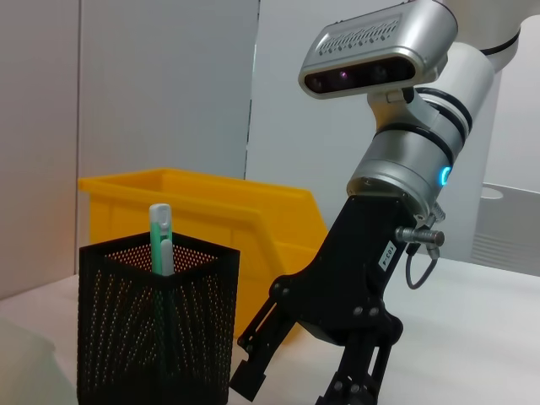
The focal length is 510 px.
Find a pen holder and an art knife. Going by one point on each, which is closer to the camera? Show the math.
Pen holder: pixel (157, 329), depth ≈ 29.0 cm
Art knife: pixel (160, 245), depth ≈ 35.4 cm
Depths: 29.0 < 35.4
Closer to the camera: pen holder
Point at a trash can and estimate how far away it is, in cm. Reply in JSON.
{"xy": [219, 207], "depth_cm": 42.7}
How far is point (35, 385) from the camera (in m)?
0.29
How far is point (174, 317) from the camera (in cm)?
29.1
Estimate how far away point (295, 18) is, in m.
0.87
